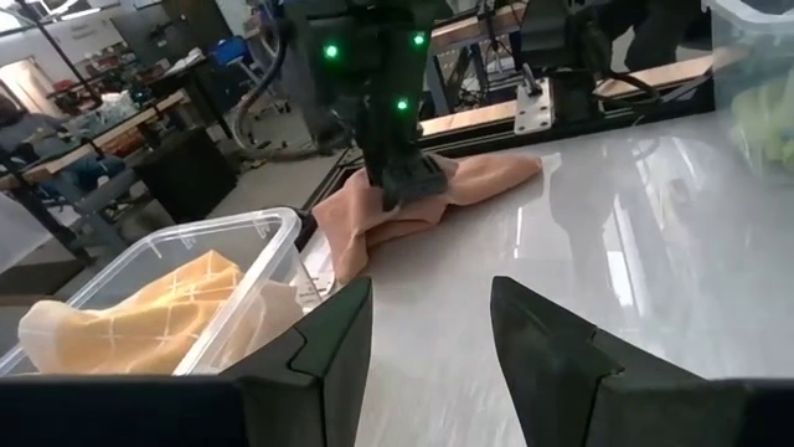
I want to know how far the yellow towel near (130, 339) is from the camera. Give it in inches. Digits only.
Answer:
10.1
What's the vertical misalignment between the gripper heading and the yellow towel near (130, 339), seen in the wrist cam in inches? Digits only. Count down as positive.
Answer:
4.0
Could you work out how far sideways the hand needs to shift to line up with the yellow towel near (130, 339) in inches? Digits only. Positive means right.
Answer:
-7.3
